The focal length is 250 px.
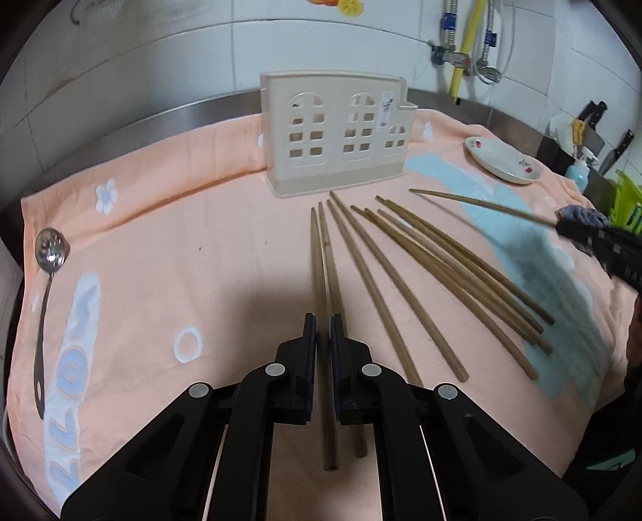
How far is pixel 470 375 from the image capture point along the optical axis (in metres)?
0.14

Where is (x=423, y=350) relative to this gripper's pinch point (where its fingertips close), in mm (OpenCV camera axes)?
(72, 31, 27)

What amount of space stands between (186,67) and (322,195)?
0.26 meters

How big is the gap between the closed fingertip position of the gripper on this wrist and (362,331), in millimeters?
50

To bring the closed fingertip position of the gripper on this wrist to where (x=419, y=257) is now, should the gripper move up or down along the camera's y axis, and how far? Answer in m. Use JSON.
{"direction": "up", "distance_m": 0.036}

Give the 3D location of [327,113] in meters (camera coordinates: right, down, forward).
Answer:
(0.004, -0.148, 0.222)

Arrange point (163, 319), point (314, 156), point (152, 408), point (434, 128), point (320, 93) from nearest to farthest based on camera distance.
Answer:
point (152, 408) < point (163, 319) < point (320, 93) < point (314, 156) < point (434, 128)

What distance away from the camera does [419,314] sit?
0.584ft

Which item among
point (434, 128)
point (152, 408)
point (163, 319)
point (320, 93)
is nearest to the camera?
point (152, 408)

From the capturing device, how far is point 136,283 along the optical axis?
185 millimetres

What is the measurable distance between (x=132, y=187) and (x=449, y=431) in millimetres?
365

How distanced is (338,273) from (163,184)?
24.5 cm

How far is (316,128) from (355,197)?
9.4 cm

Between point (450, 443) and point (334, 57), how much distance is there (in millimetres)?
430

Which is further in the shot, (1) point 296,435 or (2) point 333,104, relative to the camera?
(2) point 333,104

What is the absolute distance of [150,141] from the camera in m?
0.23

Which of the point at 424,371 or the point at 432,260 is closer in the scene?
the point at 424,371

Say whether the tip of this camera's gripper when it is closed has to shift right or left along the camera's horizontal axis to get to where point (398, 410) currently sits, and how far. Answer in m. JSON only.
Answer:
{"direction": "right", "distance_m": 0.022}

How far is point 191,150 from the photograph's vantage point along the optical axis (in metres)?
0.26

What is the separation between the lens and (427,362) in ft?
0.49

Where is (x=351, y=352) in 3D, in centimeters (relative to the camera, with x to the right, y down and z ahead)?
(1.1, 3.6, 8.9)

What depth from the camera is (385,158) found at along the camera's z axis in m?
0.30

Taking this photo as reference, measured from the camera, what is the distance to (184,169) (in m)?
0.26

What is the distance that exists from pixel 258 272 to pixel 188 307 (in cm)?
6.6

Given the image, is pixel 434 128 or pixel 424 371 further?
pixel 434 128

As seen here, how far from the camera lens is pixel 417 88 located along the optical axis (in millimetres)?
380

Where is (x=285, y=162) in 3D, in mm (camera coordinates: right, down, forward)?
(-40, -104, 252)
